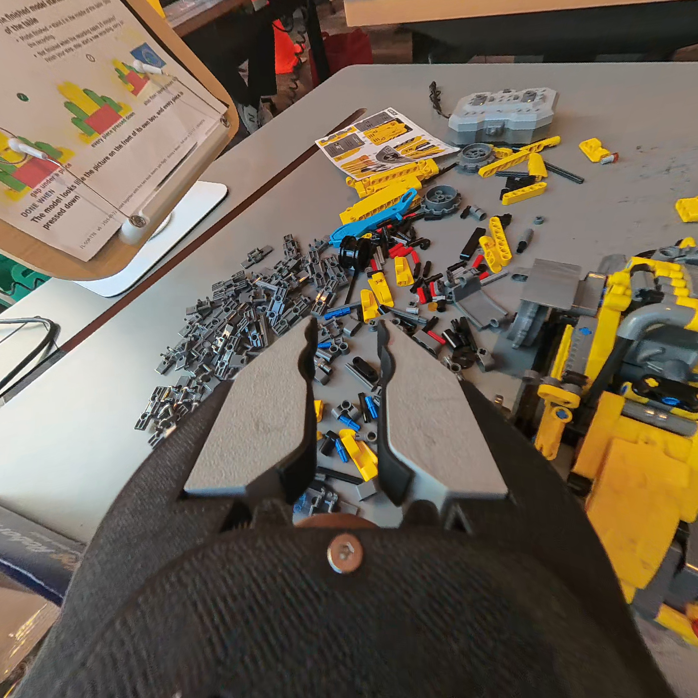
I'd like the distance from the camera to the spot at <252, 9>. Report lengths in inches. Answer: Maybe 54.9 in.
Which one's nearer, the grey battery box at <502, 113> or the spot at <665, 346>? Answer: Closer: the spot at <665, 346>
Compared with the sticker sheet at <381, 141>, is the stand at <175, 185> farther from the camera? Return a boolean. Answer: false
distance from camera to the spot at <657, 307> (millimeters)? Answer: The depth is 109 mm.
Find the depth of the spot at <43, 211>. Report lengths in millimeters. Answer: 240 mm or so.
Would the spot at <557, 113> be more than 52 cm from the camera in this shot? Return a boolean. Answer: false
